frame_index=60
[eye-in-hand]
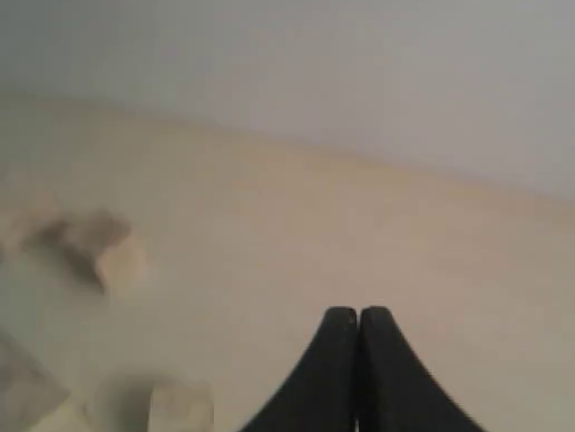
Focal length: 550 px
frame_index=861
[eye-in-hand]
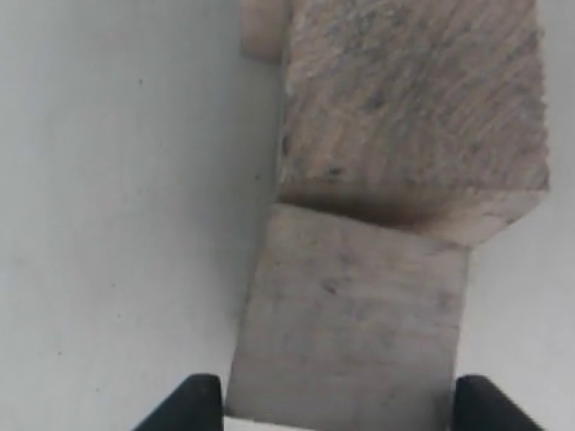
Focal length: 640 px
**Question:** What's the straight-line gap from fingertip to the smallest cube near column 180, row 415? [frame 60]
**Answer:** Approx. 34.8 cm.

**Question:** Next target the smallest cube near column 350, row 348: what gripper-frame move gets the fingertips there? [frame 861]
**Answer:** 0.3 cm to the right, then 1.6 cm up, then 0.5 cm back.

